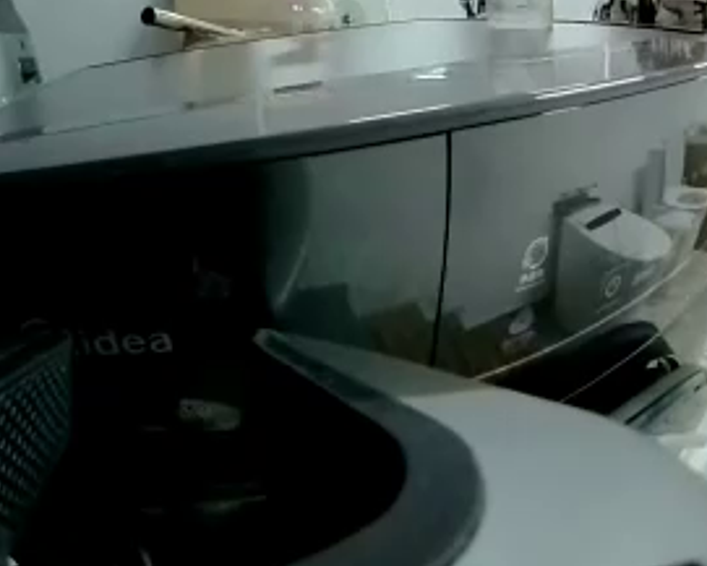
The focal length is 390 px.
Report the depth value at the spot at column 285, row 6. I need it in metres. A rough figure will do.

around 0.77 metres

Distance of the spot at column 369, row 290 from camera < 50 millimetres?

nope

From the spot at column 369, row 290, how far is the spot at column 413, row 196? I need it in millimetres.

around 26 millimetres

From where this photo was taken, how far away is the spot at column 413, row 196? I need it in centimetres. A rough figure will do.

around 10 centimetres

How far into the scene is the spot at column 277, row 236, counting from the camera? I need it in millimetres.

around 90 millimetres

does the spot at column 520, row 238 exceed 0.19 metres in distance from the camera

nope

